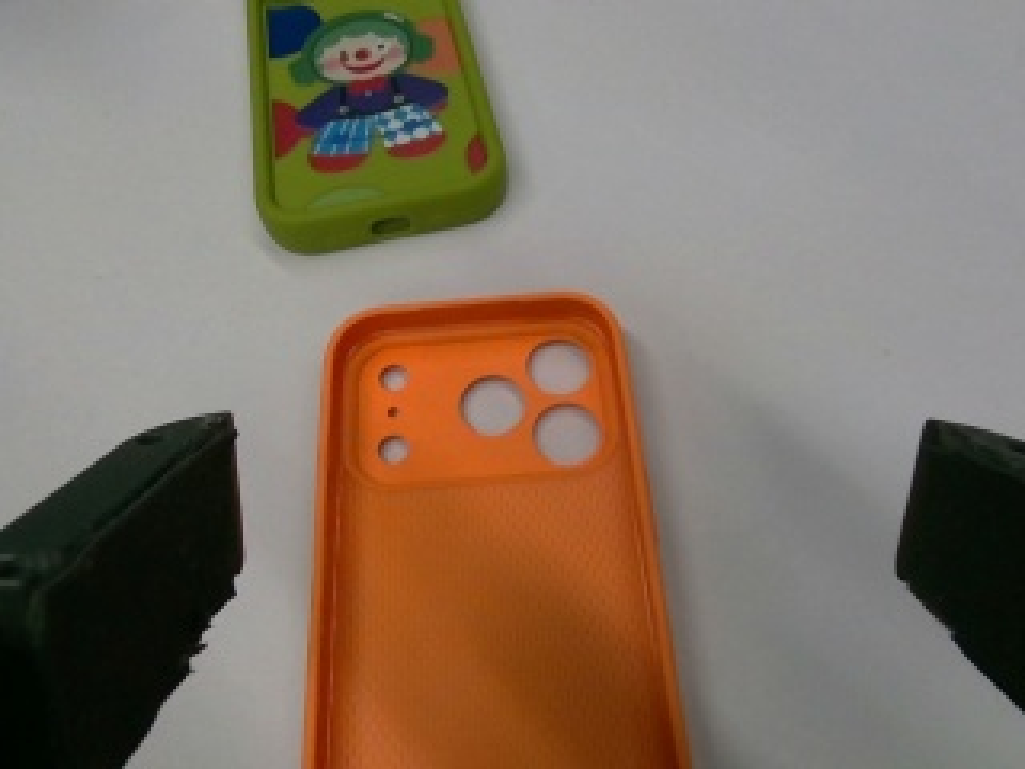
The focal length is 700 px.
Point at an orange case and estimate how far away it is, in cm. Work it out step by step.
Location: (491, 648)
Opposite edges: (318, 531), (651, 531)
Size in the image = 651 - 318 = 333 px
True size: about 7.7 cm
Distance from the camera = focal length * true size / size in the image = 700 * 7.7 / 333 = 16.2 cm
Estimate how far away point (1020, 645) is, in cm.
7.1
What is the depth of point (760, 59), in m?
0.232
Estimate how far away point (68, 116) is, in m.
0.246
